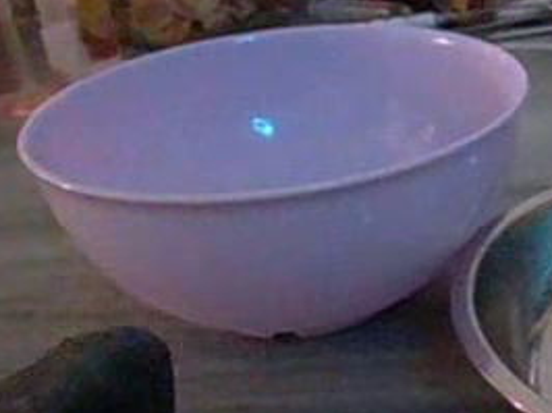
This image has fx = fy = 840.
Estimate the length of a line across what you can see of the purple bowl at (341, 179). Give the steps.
True span ≈ 12.0 cm
Endpoints: (42, 192), (506, 172)
Span in the image = √((506 - 42)² + (192 - 172)²) = 464 px
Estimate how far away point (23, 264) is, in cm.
31.9
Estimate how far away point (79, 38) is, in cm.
49.2
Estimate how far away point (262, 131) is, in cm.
31.4
